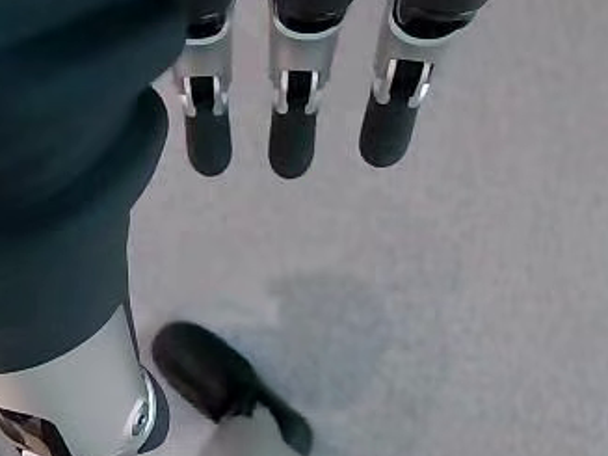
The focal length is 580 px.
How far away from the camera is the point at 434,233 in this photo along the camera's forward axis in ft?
2.088

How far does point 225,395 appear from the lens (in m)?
0.555

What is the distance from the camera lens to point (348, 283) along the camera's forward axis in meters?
0.624

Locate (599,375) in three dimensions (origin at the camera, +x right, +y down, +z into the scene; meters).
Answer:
(0.286, 0.146, 0.607)

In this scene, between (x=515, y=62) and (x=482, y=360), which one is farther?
(x=515, y=62)

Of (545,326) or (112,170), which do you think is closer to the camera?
(112,170)

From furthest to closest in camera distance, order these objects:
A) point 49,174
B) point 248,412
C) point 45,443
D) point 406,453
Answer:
point 406,453 > point 248,412 > point 45,443 > point 49,174

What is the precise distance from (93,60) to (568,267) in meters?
0.629

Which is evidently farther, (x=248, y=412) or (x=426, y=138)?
(x=426, y=138)

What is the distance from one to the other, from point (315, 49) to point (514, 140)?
1.767ft

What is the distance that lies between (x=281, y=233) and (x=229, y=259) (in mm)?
63

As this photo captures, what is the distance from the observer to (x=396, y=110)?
17.9 centimetres

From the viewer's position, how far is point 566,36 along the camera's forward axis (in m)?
0.683

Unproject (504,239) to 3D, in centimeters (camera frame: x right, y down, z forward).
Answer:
(20.2, 1.4, 63.6)

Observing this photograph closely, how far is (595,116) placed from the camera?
0.664m

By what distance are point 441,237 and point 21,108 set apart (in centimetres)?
59.3

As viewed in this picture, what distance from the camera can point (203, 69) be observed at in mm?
164

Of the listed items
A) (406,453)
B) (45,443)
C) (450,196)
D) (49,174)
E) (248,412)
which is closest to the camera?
(49,174)

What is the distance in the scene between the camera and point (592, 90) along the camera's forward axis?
2.198 ft

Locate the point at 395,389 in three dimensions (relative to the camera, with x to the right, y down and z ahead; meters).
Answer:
(0.092, 0.165, 0.601)

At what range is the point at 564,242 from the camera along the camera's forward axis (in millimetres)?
635

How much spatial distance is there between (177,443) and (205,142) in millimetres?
478

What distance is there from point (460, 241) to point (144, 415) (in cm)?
49.6
